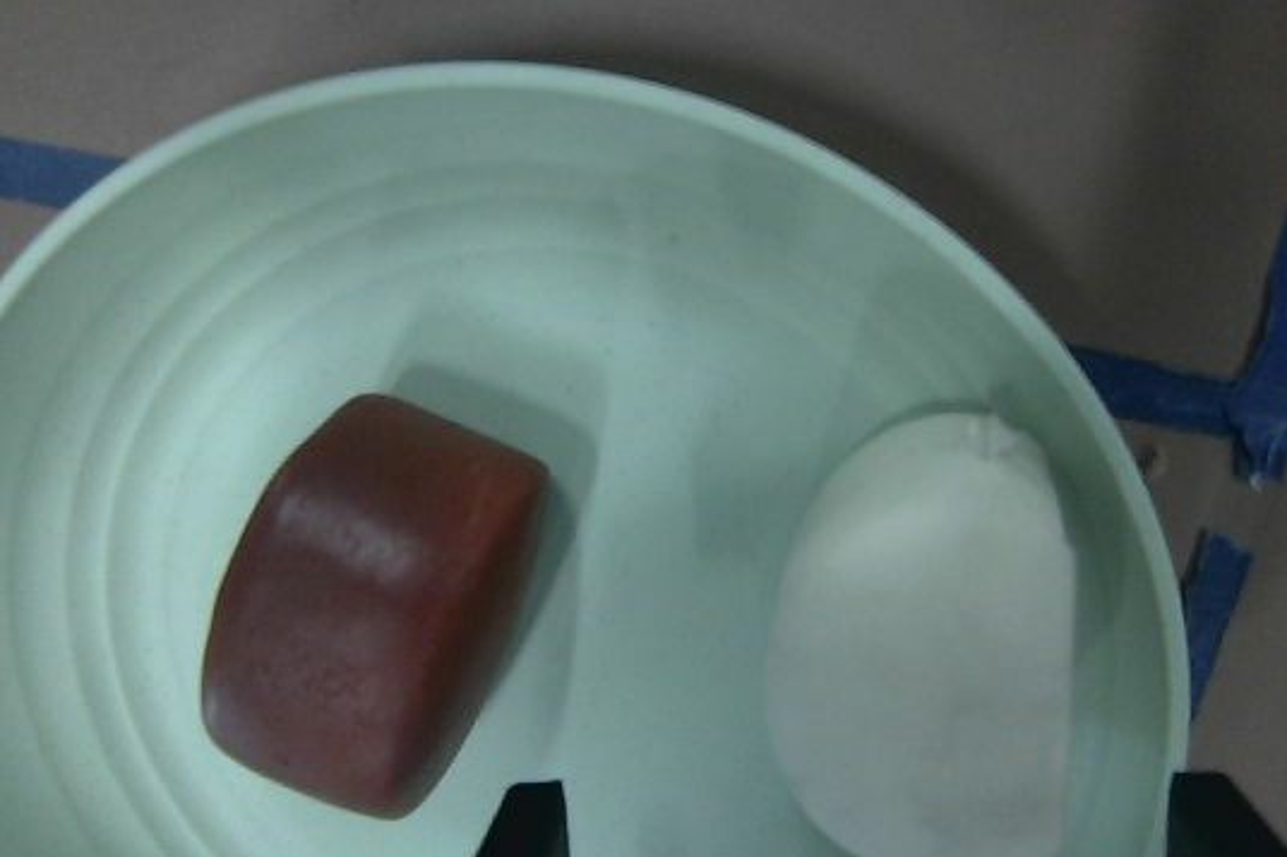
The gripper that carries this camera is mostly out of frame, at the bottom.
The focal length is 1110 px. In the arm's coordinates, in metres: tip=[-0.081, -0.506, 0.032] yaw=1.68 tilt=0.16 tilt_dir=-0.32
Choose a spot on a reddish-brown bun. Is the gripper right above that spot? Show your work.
Reddish-brown bun: at (370, 596)
Spot straight below the gripper: (861, 820)
Offset right in the picture: about -0.068 m
Offset up in the picture: about 0.036 m
Picture right, in the arm's axes = (cos(yaw), sin(yaw)) = (cos(1.68), sin(1.68)) = (-0.109, 0.994)
Picture up, in the arm's axes = (-sin(yaw), cos(yaw)) = (-0.994, -0.109)
Move = offset right * picture right + offset up * picture up = -0.068 * (-0.109, 0.994) + 0.036 * (-0.994, -0.109) = (-0.028, -0.072) m
New position = tip + move = (-0.081, -0.506) + (-0.028, -0.072) = (-0.109, -0.578) m
Distance to move = sqrt((-0.028)^2 + (-0.072)^2) = 0.077 m
Lined up (within 0.02 m)? 0.077 >= 0.02, so no
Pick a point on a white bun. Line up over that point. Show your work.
White bun: at (925, 646)
Spot straight below the gripper: (861, 820)
Offset right in the picture: about 0.009 m
Offset up in the picture: about 0.027 m
Picture right, in the arm's axes = (cos(yaw), sin(yaw)) = (cos(1.68), sin(1.68)) = (-0.109, 0.994)
Picture up, in the arm's axes = (-sin(yaw), cos(yaw)) = (-0.994, -0.109)
Move = offset right * picture right + offset up * picture up = 0.009 * (-0.109, 0.994) + 0.027 * (-0.994, -0.109) = (-0.028, 0.006) m
New position = tip + move = (-0.081, -0.506) + (-0.028, 0.006) = (-0.109, -0.500) m
Distance to move = sqrt((-0.028)^2 + 0.006^2) = 0.029 m
Lined up before moving (within 0.02 m)? 0.029 >= 0.02, so no
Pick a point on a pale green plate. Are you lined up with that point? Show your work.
Pale green plate: at (649, 229)
Spot straight below the gripper: (861, 820)
Offset right in the picture: about -0.032 m
Offset up in the picture: about 0.082 m
Picture right, in the arm's axes = (cos(yaw), sin(yaw)) = (cos(1.68), sin(1.68)) = (-0.109, 0.994)
Picture up, in the arm's axes = (-sin(yaw), cos(yaw)) = (-0.994, -0.109)
Move = offset right * picture right + offset up * picture up = -0.032 * (-0.109, 0.994) + 0.082 * (-0.994, -0.109) = (-0.078, -0.041) m
New position = tip + move = (-0.081, -0.506) + (-0.078, -0.041) = (-0.159, -0.547) m
Distance to move = sqrt((-0.078)^2 + (-0.041)^2) = 0.088 m
Lined up (within 0.02 m)? 0.088 >= 0.02, so no
